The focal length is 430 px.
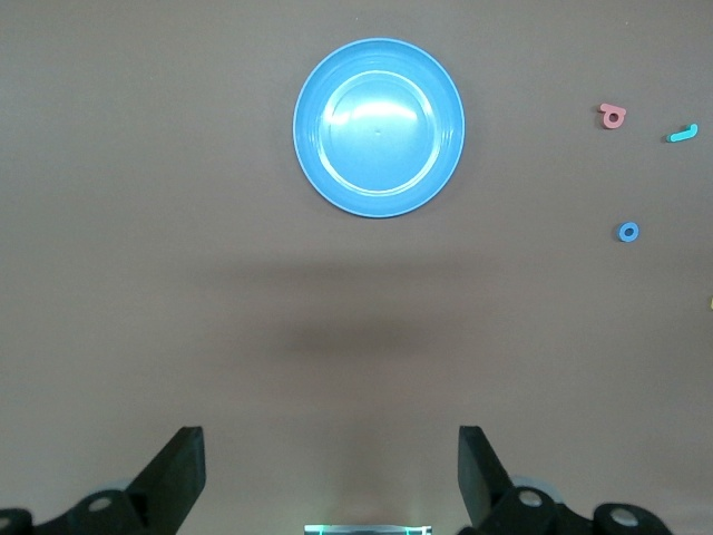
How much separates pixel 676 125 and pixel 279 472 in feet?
2.282

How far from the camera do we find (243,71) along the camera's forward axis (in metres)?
0.500

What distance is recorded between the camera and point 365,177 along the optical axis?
52.4 centimetres

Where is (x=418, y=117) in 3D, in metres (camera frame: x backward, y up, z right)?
(-0.509, 0.183, 0.069)

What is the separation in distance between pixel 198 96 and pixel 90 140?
5.65 inches

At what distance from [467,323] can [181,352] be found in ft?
1.268

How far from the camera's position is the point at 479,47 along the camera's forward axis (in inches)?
19.56

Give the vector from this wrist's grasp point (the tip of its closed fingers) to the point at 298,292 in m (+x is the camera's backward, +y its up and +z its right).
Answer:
(-0.398, 0.036, -0.070)

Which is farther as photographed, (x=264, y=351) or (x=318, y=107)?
(x=264, y=351)

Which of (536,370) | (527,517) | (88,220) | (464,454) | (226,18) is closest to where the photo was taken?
(527,517)

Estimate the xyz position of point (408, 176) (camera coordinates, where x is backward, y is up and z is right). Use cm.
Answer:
(-52.5, 11.6, 5.9)

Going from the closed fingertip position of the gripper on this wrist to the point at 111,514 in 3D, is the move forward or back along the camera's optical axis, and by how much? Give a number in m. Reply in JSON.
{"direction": "back", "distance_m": 0.065}

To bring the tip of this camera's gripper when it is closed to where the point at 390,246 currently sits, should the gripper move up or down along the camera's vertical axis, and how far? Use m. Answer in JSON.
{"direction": "up", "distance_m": 0.095}

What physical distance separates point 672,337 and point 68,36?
2.771 feet

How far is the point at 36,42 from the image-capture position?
0.490 m

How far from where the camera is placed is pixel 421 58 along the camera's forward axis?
0.480 metres

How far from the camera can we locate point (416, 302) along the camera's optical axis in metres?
0.567

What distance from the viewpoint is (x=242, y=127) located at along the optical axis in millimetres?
514

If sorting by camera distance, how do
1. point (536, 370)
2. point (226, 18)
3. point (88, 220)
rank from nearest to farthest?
point (226, 18) → point (88, 220) → point (536, 370)

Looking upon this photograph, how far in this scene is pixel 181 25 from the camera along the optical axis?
48.8cm

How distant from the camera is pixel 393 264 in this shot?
1.822 ft

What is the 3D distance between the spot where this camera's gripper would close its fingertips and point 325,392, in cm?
44.6

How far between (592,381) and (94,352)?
68.5 cm

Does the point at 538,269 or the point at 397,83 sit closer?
the point at 397,83

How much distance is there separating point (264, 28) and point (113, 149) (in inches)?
9.14

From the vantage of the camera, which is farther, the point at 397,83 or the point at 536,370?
the point at 536,370

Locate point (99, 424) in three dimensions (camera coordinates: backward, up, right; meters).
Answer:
(-0.605, -0.214, -0.368)
